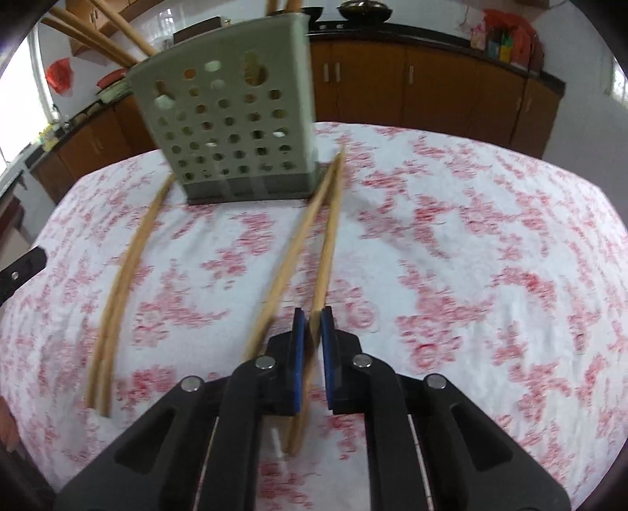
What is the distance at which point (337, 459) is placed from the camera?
83 mm

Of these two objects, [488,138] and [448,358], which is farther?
[488,138]

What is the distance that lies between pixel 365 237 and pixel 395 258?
2.5 centimetres

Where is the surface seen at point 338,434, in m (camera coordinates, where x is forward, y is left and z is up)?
(0.092, -0.012, -0.085)

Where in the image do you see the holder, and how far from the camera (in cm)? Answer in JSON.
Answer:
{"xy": [232, 130], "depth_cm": 14.6}

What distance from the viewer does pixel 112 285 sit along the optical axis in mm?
154

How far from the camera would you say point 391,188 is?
0.640ft

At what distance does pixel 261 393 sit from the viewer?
67 millimetres

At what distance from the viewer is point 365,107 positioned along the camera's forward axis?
3.603 ft

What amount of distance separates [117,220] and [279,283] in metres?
0.22

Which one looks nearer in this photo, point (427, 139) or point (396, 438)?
point (396, 438)

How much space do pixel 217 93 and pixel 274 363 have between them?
0.513 feet

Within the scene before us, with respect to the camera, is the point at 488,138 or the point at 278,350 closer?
the point at 278,350

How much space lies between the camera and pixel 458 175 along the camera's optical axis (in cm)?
20.5

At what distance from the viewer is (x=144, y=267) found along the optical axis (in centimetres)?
16.3

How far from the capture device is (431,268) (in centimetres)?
14.3

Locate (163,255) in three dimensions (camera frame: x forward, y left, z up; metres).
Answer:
(0.169, 0.121, 0.001)

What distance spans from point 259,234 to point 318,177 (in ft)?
0.24
